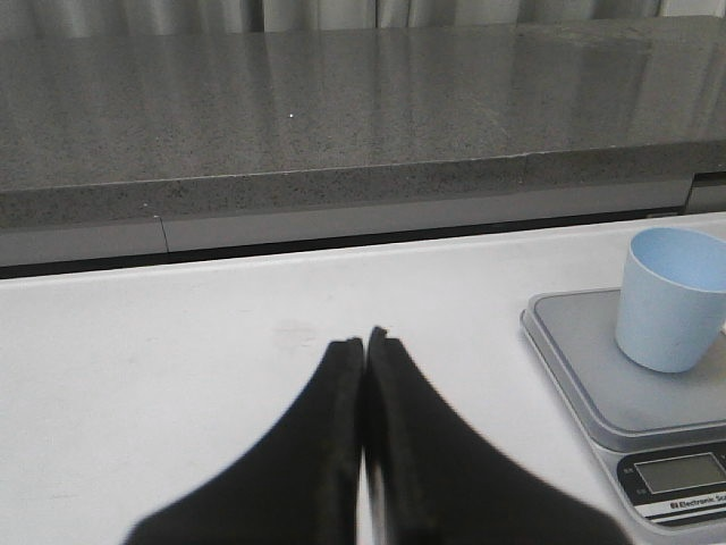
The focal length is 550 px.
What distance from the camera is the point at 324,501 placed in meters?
0.064

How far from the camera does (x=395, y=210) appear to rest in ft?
1.967

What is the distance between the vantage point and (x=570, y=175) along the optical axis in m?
0.598

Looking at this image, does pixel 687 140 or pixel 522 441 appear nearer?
pixel 522 441

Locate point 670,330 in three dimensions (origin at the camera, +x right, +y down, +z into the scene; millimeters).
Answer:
(203, 55, 372)

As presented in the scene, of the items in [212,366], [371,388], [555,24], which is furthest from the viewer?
[555,24]

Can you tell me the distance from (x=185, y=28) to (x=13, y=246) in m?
0.645

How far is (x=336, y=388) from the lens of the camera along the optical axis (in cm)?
9.8

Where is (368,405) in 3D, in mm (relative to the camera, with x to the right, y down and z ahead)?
(1, 32, 111)

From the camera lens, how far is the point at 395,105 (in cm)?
70.4

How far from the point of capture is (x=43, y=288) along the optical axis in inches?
21.37

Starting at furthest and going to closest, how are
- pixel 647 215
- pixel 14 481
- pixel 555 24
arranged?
pixel 555 24
pixel 647 215
pixel 14 481

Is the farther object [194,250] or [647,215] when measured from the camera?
[647,215]

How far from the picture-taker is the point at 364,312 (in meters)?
0.513

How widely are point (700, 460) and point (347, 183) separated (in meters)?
0.366

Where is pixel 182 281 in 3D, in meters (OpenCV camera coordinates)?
(-0.180, 0.033, 0.553)

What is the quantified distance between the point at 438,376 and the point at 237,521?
40.0 centimetres

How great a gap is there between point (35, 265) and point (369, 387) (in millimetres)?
564

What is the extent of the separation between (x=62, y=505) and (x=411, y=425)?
0.363 metres

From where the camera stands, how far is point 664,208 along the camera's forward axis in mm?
661

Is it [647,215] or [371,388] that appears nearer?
[371,388]

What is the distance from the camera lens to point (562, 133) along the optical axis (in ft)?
2.030
